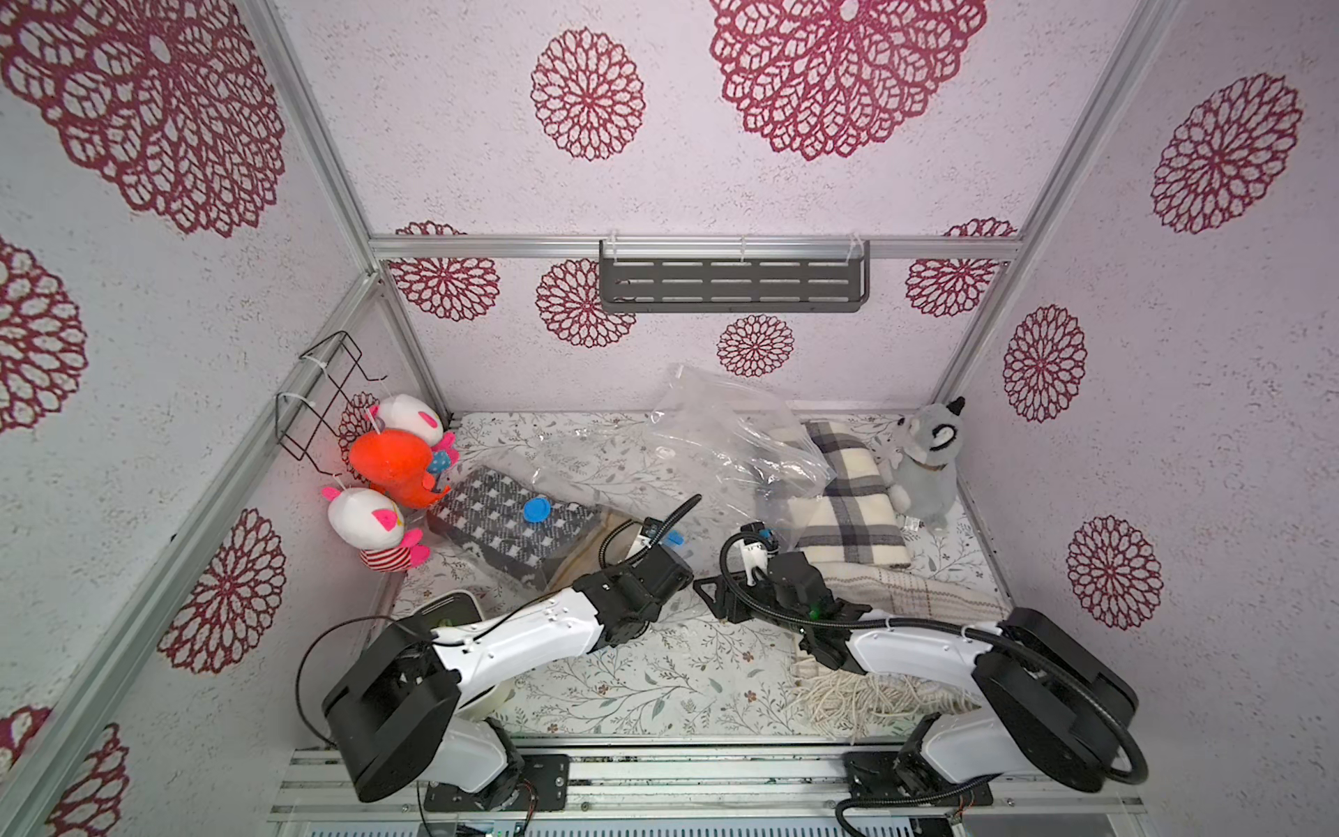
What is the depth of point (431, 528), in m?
0.982
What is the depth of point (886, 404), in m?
1.274
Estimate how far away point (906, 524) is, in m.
1.039
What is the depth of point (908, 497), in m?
1.020
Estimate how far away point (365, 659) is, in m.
0.452
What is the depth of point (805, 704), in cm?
80.9
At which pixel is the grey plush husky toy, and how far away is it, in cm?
(913, 480), 98.7 cm
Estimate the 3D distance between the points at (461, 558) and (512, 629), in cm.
51.3
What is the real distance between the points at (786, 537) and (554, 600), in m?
0.509
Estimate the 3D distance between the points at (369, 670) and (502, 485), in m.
0.600
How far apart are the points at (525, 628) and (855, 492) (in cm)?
75.6
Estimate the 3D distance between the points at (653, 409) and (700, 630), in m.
0.442
